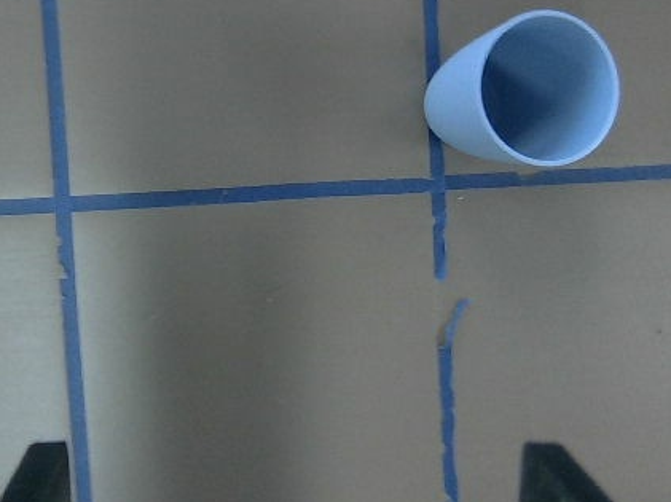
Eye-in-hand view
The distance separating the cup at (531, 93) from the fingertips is 14 inches.
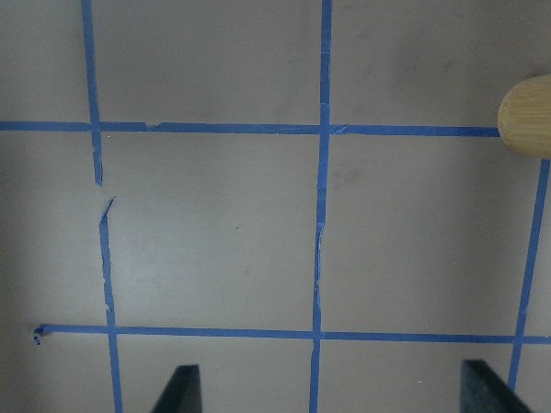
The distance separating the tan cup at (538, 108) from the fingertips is 13 inches.
